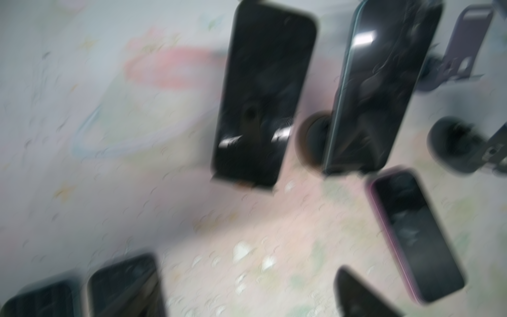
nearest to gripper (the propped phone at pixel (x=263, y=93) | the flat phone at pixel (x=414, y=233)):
The propped phone
